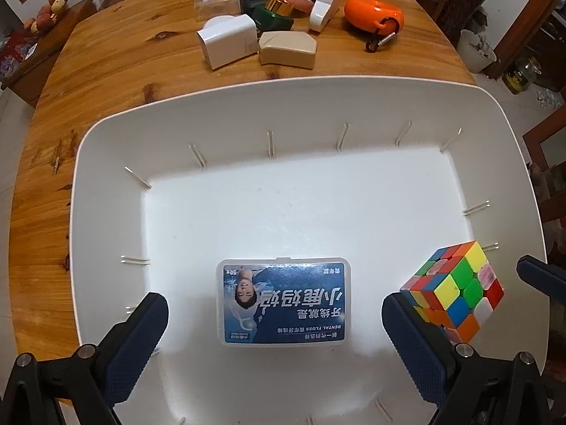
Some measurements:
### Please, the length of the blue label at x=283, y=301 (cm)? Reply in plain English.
About 8.2 centimeters, I think.

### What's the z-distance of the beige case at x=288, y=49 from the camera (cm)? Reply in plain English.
The depth is 21.4 centimeters.

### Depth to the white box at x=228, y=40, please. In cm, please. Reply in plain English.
I'd estimate 20.5 centimeters.

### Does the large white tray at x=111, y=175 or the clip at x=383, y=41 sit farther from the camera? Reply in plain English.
The clip, it's more distant.

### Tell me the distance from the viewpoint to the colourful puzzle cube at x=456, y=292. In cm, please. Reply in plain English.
The camera is 13.4 centimeters from the colourful puzzle cube at x=456, y=292.

